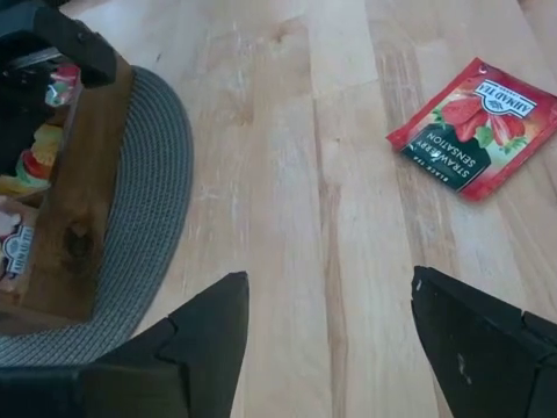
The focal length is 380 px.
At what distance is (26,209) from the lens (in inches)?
10.14

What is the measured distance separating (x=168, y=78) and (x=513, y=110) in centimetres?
28.3

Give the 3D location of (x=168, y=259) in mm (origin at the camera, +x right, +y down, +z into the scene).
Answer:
(-74, 34, 256)

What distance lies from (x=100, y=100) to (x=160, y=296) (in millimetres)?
178

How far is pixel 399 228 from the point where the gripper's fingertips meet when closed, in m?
0.107

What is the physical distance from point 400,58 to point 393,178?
94 millimetres

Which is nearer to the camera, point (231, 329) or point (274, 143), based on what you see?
point (231, 329)

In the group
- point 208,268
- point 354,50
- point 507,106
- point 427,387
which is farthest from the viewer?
point 354,50

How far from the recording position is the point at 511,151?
0.193m

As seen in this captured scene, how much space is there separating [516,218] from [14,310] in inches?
11.26

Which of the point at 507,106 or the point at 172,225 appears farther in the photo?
the point at 172,225

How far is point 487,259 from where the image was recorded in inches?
6.99

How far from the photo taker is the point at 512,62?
21.9 cm

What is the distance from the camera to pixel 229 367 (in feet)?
0.278

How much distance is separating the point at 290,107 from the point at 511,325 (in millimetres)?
231

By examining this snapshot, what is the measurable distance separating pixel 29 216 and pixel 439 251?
258mm

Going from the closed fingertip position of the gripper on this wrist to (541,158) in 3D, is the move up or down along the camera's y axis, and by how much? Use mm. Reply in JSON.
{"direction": "up", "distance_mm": 46}

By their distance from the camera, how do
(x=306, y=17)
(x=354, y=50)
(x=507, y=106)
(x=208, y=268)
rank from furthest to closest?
1. (x=306, y=17)
2. (x=354, y=50)
3. (x=208, y=268)
4. (x=507, y=106)

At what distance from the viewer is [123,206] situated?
0.297 metres

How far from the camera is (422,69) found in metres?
0.243

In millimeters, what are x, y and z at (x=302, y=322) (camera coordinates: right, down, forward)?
(13, 61, 201)

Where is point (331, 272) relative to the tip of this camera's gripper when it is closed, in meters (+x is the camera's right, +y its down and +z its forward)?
(0.015, 0.015, 0.098)

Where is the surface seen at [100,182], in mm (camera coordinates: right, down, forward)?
(-139, -20, 297)

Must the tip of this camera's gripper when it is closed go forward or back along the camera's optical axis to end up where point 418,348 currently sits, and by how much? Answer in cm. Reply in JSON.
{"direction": "forward", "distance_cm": 6.4}

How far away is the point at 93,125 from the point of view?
303 millimetres

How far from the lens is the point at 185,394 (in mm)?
61

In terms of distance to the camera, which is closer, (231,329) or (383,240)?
(231,329)
